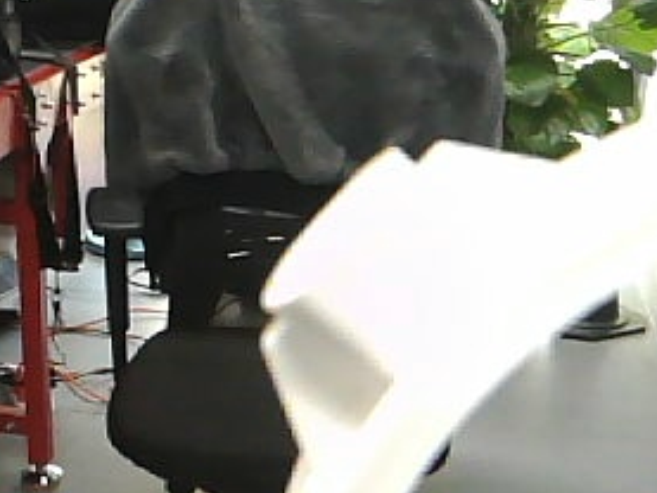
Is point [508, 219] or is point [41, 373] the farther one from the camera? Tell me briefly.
Point [41, 373] is farther.
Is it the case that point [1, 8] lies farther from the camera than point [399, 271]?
yep
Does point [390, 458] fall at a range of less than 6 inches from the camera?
yep
